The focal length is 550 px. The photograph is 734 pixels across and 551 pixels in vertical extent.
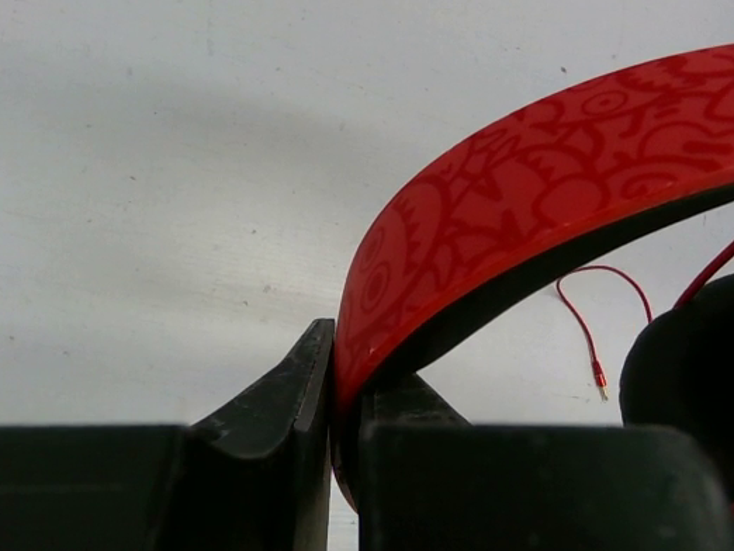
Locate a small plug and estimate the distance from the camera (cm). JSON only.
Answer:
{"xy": [596, 377], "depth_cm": 52.0}

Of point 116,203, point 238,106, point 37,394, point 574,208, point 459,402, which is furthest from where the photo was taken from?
point 459,402

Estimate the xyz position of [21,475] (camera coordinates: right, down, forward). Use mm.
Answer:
(-20, 12, 32)

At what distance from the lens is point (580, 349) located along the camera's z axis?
0.517m

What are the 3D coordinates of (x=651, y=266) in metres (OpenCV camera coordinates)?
(0.294, -0.009, 0.561)

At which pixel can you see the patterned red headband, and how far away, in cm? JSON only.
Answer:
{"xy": [554, 156], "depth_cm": 8.4}

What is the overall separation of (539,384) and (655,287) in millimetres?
176

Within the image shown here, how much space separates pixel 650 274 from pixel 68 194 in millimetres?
532

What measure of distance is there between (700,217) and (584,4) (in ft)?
0.860

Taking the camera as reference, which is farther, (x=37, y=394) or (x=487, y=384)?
(x=487, y=384)

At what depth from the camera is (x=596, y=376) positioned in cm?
52.0

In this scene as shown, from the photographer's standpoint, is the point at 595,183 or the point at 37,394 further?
the point at 37,394

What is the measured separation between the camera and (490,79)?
1.715 feet

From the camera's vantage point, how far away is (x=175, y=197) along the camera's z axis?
413 mm

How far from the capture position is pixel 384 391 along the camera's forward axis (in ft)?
0.307

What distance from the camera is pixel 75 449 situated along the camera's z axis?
33 millimetres

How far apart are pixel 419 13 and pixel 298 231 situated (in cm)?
24.0

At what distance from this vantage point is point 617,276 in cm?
54.4

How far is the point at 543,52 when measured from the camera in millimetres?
550
